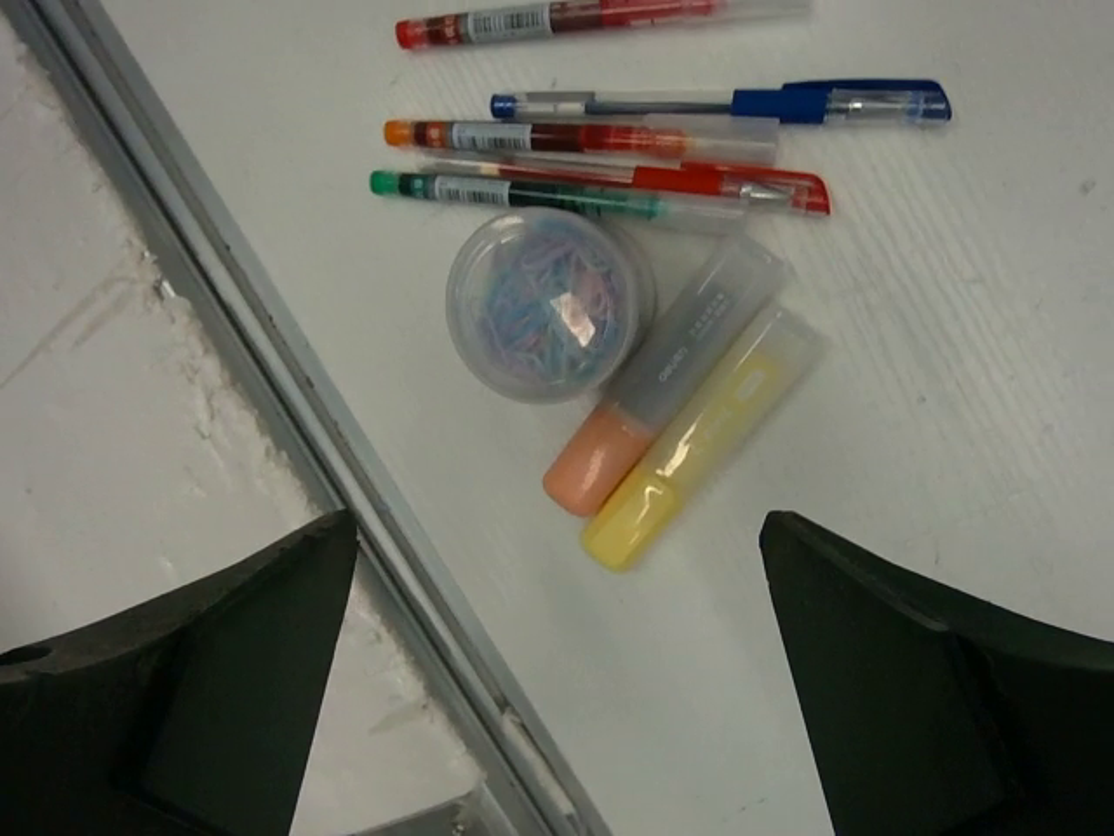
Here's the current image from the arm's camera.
In reality, the yellow highlighter is 0.9 in wide.
The length of the yellow highlighter is about 4.5 in.
